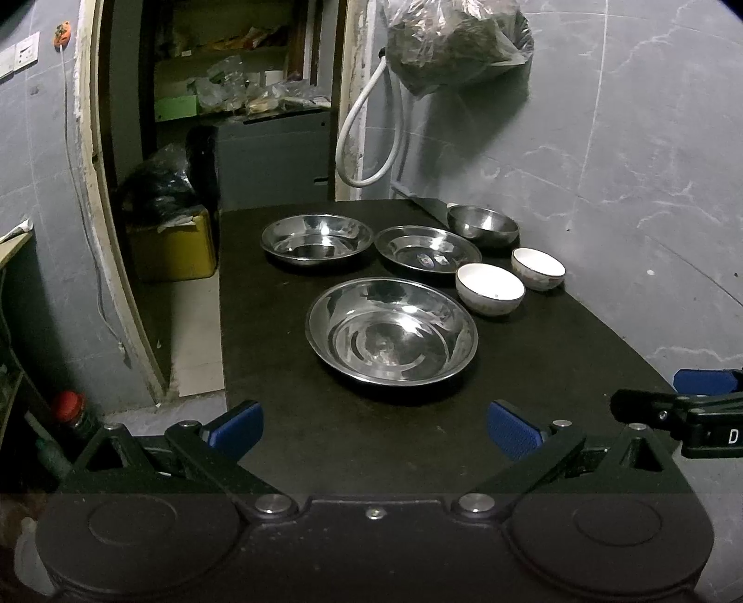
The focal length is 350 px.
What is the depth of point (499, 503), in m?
0.057
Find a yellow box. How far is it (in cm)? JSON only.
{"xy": [173, 247], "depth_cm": 153.8}
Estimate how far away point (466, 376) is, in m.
0.316
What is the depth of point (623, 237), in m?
0.366
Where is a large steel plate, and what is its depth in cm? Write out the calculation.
Location: (391, 330)
Edge pixels: (305, 324), (478, 340)
Apparent span = sqrt((478 - 305)^2 + (340 - 324)^2) = 174 px
Physical span ≈ 15.7 cm
Distance from the camera = focal length * physical span / apparent span = 350 * 15.7 / 174 = 31.6 cm
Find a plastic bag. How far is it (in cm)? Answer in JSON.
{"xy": [455, 41], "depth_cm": 40.3}
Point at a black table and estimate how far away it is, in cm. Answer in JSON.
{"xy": [381, 431], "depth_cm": 25.8}
